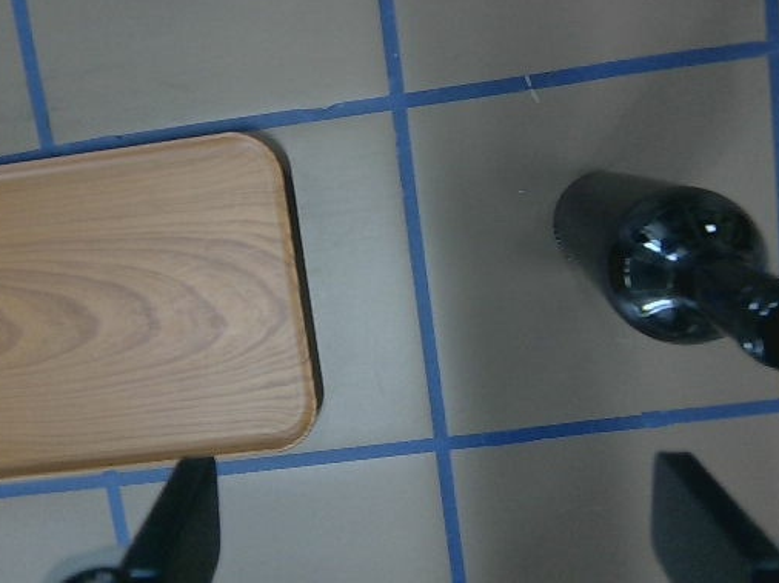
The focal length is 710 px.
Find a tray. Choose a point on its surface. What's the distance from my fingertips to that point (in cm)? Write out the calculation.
Where the fingertips would meet: at (430, 471), depth ≈ 16.0 cm
Tray: at (91, 309), depth ≈ 49.9 cm
Ahead = object depth - fingertip depth = 49.9 - 16.0 = 33.9 cm
Right of the fingertips ≈ -21.3 cm
Down from the fingertips ≈ 1.0 cm
Total distance = √(ahead² + right² + down²) = √(33.9² + (-21.3)² + 1.0²) = 40.0 cm
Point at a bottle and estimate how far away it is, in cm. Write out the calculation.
Position in the image: (673, 253)
Edges: (679, 342), (716, 195)
Size in pixels = √((716 - 679)² + (342 - 195)²) = 152 px
Real size ≈ 6.8 cm
Distance from the camera = focal length · real size / size in pixels = 710 · 6.8 / 152 = 31.8 cm
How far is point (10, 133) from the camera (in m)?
0.49
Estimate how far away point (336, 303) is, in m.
0.49
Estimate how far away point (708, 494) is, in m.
0.13
